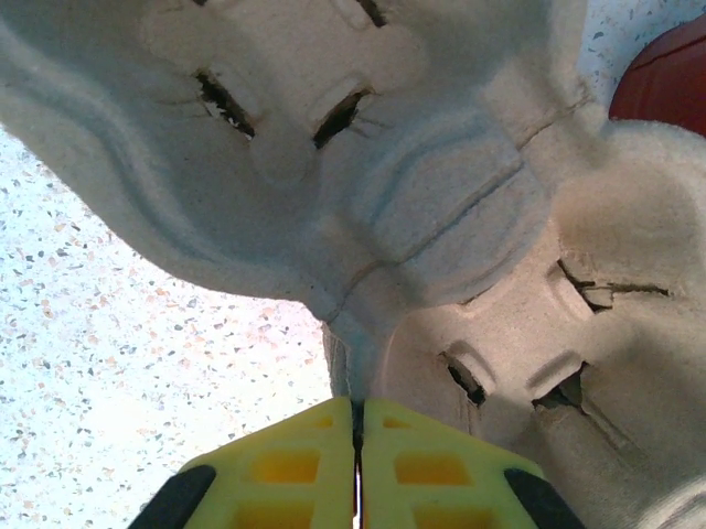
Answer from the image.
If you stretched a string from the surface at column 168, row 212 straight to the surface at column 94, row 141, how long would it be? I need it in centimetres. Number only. 1.9
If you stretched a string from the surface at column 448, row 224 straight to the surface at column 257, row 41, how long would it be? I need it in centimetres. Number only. 6.9
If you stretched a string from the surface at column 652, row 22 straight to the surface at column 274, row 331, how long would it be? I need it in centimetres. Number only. 20.2
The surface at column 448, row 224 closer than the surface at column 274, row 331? Yes
